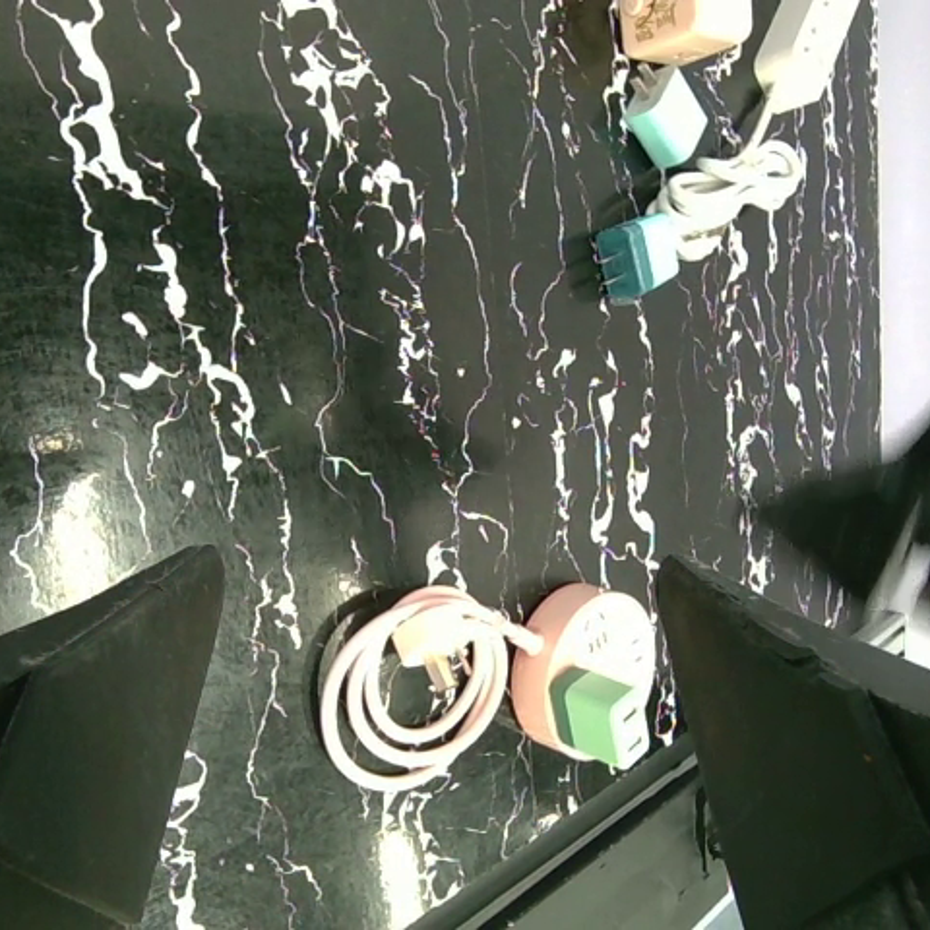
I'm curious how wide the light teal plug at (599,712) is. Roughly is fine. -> 5 cm.
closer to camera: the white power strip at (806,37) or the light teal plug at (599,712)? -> The light teal plug.
